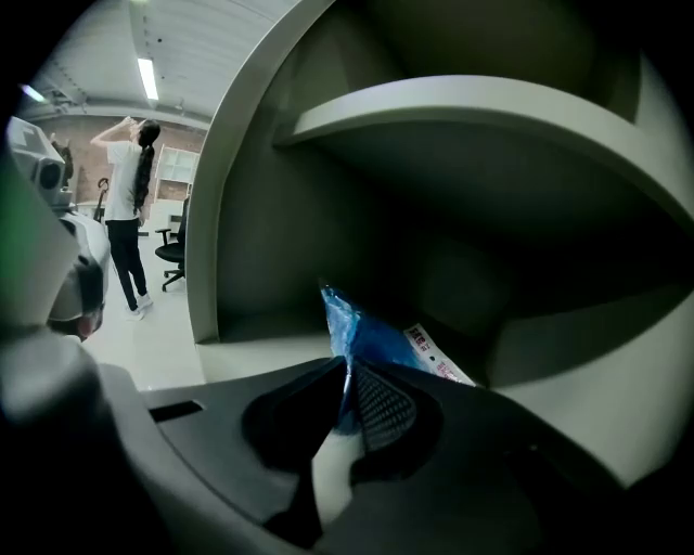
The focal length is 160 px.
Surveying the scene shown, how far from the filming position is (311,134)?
0.10 m

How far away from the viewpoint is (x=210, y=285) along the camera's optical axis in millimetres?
110

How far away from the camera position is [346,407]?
0.10m

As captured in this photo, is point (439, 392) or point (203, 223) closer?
point (439, 392)

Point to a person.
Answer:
[128, 229]

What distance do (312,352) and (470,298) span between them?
1.141 feet

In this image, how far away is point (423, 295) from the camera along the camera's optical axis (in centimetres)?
38.5

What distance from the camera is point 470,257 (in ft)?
1.04

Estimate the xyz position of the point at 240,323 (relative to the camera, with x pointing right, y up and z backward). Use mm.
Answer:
(-123, -52, -161)

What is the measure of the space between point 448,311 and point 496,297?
4.42 inches

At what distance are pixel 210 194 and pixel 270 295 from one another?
0.417 feet

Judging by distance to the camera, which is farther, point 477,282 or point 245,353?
point 477,282

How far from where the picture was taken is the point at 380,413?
0.240 feet

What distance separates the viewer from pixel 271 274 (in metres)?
0.17

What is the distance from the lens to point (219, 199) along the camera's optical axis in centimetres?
9.1

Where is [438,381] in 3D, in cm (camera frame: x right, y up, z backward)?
(4.5, -5.3, -6.9)

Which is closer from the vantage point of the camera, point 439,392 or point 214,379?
point 439,392

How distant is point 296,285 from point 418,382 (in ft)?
0.58
